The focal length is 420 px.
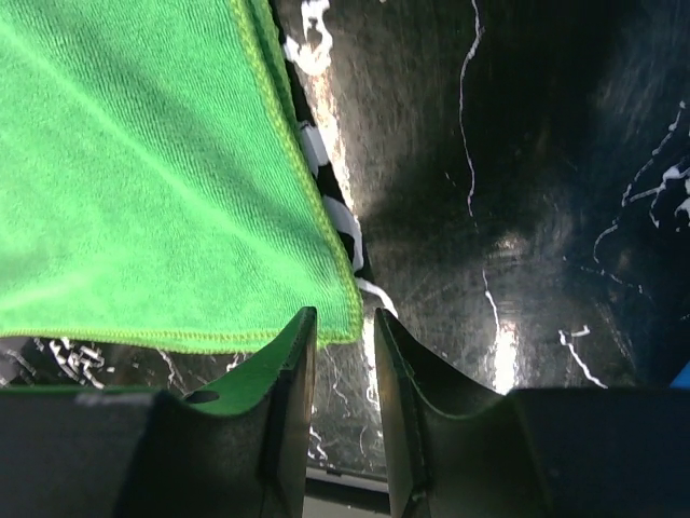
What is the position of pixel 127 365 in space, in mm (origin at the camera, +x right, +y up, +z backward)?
(-142, -65, -269)

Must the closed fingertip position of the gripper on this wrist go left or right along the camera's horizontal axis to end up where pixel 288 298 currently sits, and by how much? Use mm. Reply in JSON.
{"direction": "left", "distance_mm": 24}

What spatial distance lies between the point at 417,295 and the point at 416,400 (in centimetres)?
9.9

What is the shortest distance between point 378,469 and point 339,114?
8.00 inches

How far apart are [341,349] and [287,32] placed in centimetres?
13.3

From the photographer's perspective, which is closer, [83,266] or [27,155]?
[27,155]

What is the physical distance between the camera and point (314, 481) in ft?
0.918

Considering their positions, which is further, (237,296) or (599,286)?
(237,296)

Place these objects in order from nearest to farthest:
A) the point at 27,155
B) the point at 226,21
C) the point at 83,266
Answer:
the point at 226,21 < the point at 27,155 < the point at 83,266

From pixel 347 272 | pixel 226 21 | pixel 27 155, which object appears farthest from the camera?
pixel 27 155

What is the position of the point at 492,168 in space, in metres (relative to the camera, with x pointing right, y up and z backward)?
(0.046, 0.030, -0.134)

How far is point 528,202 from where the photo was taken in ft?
0.449

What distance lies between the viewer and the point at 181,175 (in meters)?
0.158

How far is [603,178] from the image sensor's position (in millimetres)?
126

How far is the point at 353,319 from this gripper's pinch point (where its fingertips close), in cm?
2.3

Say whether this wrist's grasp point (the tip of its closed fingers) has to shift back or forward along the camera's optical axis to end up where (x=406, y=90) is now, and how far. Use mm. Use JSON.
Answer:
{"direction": "back", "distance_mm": 20}

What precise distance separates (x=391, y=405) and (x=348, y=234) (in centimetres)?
8.4

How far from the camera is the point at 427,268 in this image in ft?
0.531

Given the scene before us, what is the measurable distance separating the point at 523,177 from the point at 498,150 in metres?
0.012

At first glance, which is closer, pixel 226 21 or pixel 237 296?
pixel 226 21

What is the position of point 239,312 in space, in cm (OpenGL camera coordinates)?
(-5.0, -2.2, -19.5)

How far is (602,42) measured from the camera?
0.356ft

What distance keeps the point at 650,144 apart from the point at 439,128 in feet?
0.194

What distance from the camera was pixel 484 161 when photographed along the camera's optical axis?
134 mm

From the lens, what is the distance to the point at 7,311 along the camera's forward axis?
248mm

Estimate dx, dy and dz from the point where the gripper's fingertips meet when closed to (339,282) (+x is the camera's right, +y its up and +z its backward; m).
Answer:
(-0.002, 0.012, -0.015)

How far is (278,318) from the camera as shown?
18.7 cm
